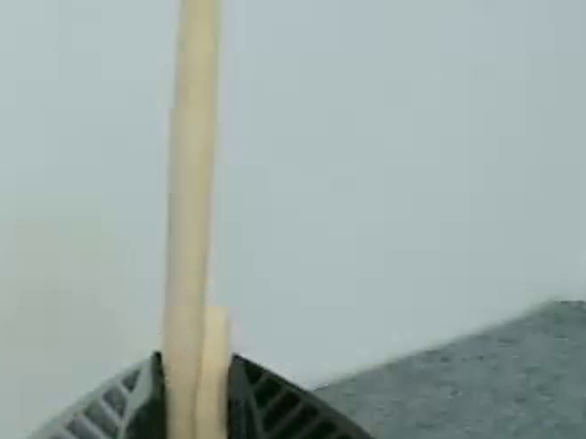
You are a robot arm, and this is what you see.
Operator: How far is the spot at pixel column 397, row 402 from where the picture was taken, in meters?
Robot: 0.645m
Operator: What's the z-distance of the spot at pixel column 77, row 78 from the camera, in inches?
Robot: 16.0in
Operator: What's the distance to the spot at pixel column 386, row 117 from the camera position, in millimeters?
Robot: 540mm
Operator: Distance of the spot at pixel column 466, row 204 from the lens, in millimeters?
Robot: 627mm
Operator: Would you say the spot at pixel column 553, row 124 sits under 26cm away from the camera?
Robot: No
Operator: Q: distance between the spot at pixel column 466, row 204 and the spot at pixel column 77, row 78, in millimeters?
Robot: 335mm
